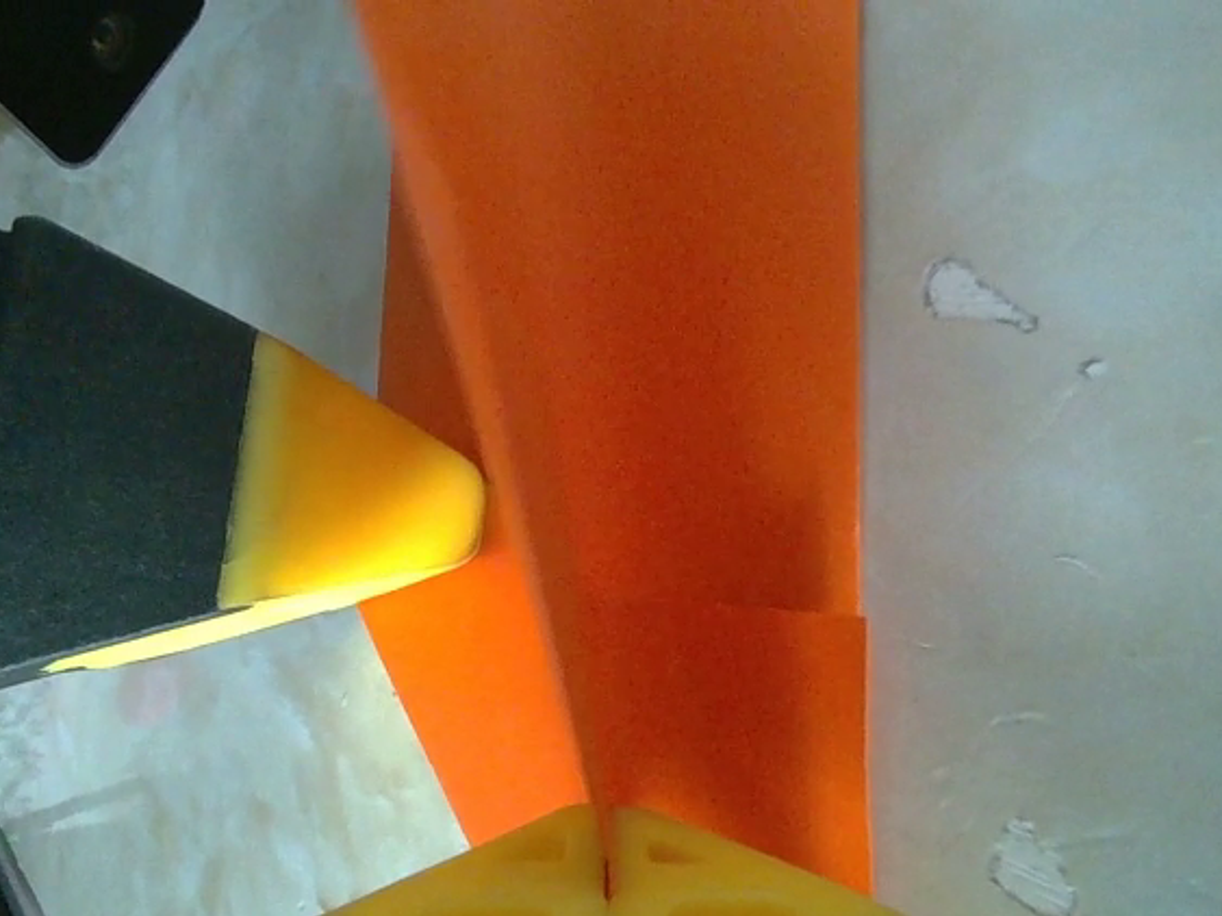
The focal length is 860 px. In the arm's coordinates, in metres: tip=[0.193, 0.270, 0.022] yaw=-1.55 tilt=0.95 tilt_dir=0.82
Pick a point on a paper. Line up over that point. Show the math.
Paper: pixel (643, 326)
Where the gripper would land: (683, 835)
Offset right in the picture: about -0.003 m
Offset up in the picture: about 0.064 m
Picture right, in the arm's axes = (cos(yaw), sin(yaw)) = (cos(-1.55), sin(-1.55)) = (0.021, -1.000)
Picture up, in the arm's axes = (-sin(yaw), cos(yaw)) = (1.000, 0.021)
Move = offset right * picture right + offset up * picture up = -0.003 * (0.021, -1.000) + 0.064 * (1.000, 0.021) = (0.064, 0.004) m
New position = tip + move = (0.193, 0.270) + (0.064, 0.004) = (0.257, 0.274) m
Length of the move = sqrt(0.064^2 + 0.004^2) = 0.064 m
Lined up before moving (within 0.02 m)? 0.064 >= 0.02, so no
